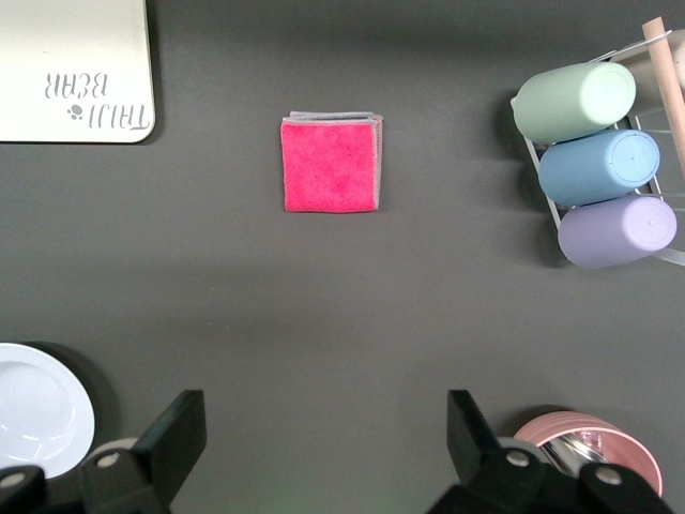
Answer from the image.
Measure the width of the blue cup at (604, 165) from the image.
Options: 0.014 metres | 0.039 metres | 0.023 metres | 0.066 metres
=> 0.066 metres
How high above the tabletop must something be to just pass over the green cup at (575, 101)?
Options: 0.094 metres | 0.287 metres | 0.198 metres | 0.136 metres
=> 0.136 metres
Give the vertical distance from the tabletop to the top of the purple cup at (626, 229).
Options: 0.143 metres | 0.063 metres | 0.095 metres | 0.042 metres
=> 0.143 metres
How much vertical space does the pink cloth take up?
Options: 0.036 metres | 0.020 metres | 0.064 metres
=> 0.020 metres
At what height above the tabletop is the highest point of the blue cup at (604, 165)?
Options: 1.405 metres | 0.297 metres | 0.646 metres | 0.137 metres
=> 0.137 metres
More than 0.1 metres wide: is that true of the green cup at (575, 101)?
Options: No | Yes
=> No
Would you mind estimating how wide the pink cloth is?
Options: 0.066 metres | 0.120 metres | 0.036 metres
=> 0.120 metres
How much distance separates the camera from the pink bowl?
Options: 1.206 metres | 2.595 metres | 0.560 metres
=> 0.560 metres
